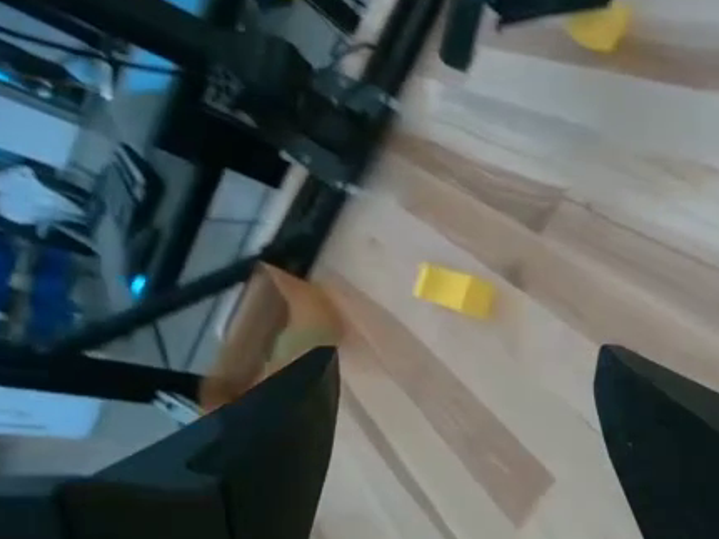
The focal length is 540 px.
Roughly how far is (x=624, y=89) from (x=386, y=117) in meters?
0.30

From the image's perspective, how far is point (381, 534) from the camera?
0.45m

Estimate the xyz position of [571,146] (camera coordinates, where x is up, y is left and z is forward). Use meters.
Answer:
(0.095, -0.163, 0.402)

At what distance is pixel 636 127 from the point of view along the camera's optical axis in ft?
1.18

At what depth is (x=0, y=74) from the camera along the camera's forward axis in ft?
14.28

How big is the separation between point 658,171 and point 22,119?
5054 millimetres

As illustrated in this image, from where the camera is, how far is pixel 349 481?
0.50m

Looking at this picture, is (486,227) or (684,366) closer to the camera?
(684,366)

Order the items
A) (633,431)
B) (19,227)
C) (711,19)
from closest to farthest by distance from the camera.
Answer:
(633,431), (711,19), (19,227)

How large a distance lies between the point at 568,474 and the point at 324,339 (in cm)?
29.7

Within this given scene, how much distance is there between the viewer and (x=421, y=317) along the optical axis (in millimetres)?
486

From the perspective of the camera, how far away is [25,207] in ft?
11.80

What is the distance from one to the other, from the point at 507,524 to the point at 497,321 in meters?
0.14

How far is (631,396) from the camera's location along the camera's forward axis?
85 millimetres

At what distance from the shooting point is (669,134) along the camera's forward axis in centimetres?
33.8

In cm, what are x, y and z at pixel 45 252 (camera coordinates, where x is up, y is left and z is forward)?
(11.4, 217.9, 404.4)

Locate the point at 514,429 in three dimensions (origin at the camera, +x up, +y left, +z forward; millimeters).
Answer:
(-114, -110, 372)

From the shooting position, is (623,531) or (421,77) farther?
(421,77)

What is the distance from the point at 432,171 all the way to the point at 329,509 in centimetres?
34.1

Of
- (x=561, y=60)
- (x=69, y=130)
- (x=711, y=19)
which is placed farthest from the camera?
(x=69, y=130)

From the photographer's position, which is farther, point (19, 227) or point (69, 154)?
point (69, 154)

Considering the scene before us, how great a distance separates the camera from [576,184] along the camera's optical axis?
38.8cm

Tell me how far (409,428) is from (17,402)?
372.4 centimetres
